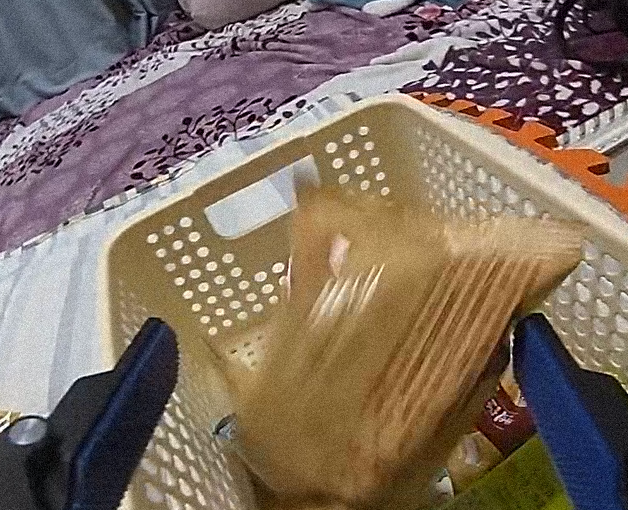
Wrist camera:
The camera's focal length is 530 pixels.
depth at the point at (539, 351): 10 cm
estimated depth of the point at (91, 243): 55 cm
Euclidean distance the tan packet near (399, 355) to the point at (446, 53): 73 cm
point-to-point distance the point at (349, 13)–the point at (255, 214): 90 cm
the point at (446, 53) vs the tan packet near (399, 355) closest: the tan packet near (399, 355)
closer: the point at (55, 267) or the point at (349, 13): the point at (55, 267)
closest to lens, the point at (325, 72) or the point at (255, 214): the point at (255, 214)
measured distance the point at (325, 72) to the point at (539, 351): 84 cm
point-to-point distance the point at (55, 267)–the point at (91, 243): 5 cm
